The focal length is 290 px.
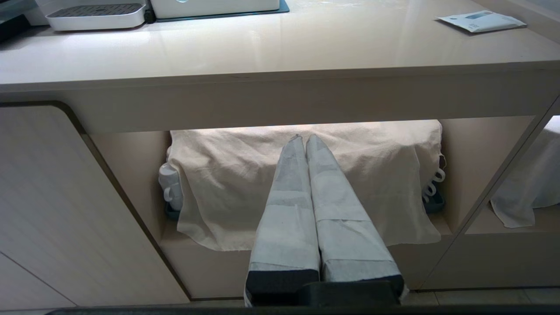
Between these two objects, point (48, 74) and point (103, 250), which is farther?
point (103, 250)

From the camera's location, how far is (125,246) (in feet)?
2.51

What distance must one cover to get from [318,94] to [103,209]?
1.812 feet

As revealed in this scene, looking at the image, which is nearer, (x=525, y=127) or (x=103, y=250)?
(x=525, y=127)

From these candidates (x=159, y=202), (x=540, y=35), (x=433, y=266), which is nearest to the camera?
(x=540, y=35)

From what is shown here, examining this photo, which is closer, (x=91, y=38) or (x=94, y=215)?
(x=91, y=38)

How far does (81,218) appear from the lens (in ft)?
2.22

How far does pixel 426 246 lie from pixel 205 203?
650 millimetres

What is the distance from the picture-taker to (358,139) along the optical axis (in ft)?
2.53

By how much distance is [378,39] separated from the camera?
513 millimetres

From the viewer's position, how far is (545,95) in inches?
18.99

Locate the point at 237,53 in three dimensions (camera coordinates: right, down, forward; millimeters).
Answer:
(-75, -188, 492)

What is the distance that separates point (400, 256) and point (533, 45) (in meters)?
0.63

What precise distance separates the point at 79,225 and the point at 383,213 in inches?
30.76

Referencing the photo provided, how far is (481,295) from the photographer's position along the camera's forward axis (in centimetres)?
105.9

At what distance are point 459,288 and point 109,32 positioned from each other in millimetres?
1337

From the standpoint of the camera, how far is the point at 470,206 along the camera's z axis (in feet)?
2.34

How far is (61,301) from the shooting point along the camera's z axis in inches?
40.77

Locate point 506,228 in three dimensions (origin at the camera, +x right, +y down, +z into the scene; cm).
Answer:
(63.9, 18.9, 80.2)

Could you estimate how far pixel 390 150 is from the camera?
731 millimetres

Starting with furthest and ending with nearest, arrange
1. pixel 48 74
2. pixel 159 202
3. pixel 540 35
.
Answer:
1. pixel 159 202
2. pixel 540 35
3. pixel 48 74

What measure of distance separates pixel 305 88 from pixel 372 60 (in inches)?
4.55

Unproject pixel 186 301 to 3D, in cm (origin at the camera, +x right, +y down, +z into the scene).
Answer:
(-34.6, 50.8, 102.7)
